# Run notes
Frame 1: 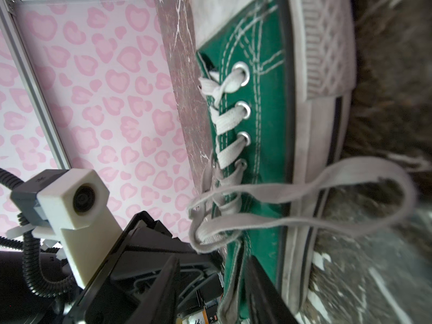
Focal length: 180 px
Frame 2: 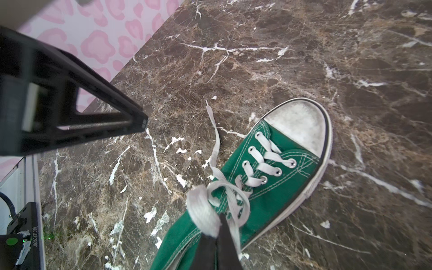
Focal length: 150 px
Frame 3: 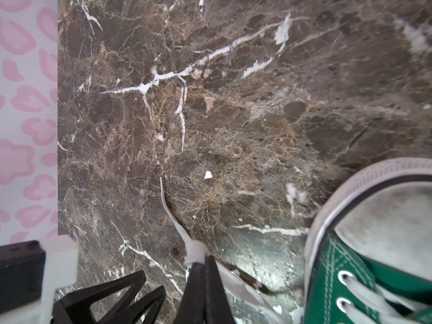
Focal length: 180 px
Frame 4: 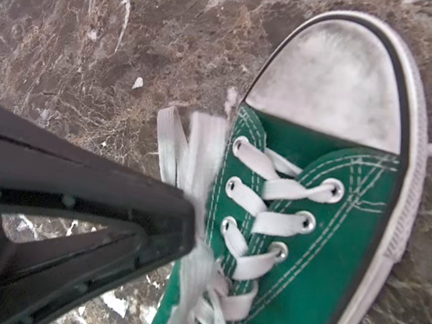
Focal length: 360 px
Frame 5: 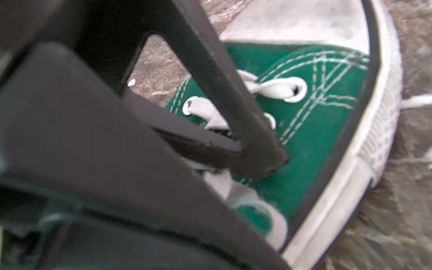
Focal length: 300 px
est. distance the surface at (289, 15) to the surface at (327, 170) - 69 mm.
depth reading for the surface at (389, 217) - 122 mm.
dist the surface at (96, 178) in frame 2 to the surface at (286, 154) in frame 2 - 364 mm.
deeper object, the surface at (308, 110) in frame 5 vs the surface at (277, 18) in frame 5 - The surface at (277, 18) in frame 5.
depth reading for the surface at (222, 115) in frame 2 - 262 mm.
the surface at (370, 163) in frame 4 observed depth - 145 mm.
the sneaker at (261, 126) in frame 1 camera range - 89 mm.
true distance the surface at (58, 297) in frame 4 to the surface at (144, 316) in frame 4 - 138 mm.
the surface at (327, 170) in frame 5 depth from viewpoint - 113 mm.
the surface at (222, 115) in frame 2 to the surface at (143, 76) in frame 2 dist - 281 mm.
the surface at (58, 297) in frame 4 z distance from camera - 91 mm.
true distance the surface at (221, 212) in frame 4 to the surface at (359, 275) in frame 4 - 63 mm.
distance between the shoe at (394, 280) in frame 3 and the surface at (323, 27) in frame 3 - 168 mm.
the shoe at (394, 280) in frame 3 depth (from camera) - 109 mm.
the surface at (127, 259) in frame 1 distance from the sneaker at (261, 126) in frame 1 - 137 mm.
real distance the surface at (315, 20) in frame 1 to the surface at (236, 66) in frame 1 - 33 mm.
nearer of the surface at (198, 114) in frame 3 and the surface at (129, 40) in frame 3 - The surface at (198, 114) in frame 3.
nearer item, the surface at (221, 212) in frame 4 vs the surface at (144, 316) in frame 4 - The surface at (221, 212) in frame 4.
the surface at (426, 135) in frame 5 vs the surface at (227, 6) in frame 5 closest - The surface at (426, 135) in frame 5.
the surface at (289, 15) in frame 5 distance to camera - 146 mm.
